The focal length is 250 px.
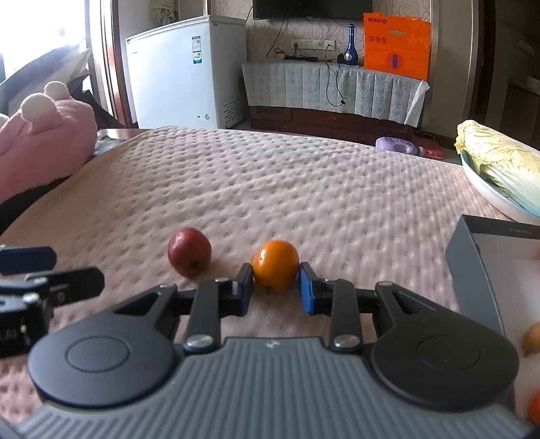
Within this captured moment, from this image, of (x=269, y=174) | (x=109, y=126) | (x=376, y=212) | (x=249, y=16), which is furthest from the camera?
(x=249, y=16)

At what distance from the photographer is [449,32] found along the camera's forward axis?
1.15m

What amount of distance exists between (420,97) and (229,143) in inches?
54.41

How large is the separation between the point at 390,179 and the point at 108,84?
2371mm

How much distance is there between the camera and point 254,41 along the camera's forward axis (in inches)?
69.58

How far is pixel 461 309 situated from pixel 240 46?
2.04 m

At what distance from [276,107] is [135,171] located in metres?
1.51

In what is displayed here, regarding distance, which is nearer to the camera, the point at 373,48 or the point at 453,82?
the point at 373,48

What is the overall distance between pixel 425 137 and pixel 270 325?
1.93 metres

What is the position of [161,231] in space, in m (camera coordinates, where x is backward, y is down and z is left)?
(-0.214, 0.022, 0.103)

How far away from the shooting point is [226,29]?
4.588 feet

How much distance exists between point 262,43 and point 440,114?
1.55 m

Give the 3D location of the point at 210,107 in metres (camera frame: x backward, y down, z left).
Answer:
(-1.578, -0.676, 0.432)

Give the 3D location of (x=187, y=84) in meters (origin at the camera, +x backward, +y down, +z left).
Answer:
(-1.511, -0.843, 0.596)

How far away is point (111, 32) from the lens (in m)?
1.37

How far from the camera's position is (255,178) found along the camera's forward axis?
0.29 metres

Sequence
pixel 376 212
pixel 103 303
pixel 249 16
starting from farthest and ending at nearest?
pixel 249 16, pixel 376 212, pixel 103 303

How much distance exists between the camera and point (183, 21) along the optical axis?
1.23 metres

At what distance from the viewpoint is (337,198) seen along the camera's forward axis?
0.26 metres

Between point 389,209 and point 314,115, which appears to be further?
point 314,115

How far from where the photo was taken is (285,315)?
0.15 meters

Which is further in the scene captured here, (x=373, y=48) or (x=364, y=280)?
(x=373, y=48)

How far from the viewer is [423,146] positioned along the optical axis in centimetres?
145.9
